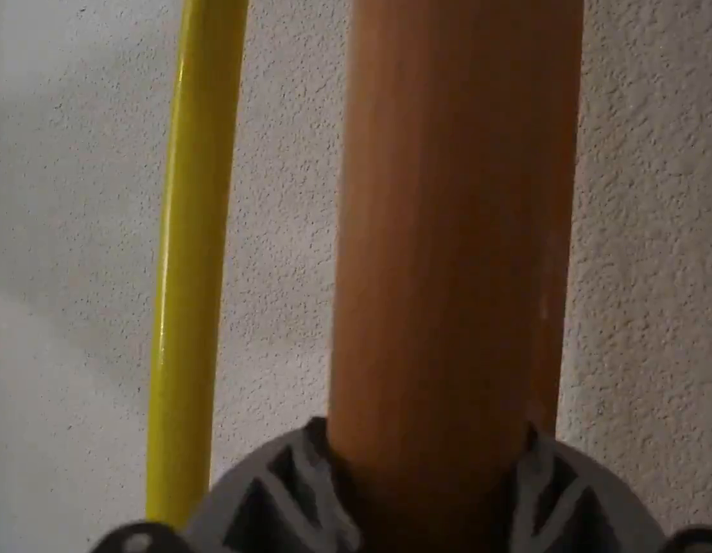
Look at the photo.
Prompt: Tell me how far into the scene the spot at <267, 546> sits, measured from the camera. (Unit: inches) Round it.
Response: about 4 in

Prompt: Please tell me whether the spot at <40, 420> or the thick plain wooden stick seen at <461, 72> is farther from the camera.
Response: the spot at <40, 420>

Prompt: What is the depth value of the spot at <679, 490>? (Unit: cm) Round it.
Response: about 27 cm

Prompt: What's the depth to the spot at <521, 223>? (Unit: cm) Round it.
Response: about 9 cm

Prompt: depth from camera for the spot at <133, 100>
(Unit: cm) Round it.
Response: about 44 cm

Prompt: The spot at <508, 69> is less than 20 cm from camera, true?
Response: yep

